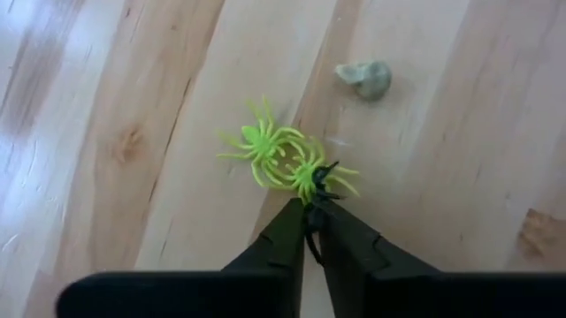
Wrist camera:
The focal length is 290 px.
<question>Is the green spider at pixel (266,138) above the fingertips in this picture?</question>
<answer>yes</answer>
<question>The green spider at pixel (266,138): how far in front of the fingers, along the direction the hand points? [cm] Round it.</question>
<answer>1 cm</answer>
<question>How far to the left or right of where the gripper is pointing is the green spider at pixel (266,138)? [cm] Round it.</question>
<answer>2 cm to the left</answer>
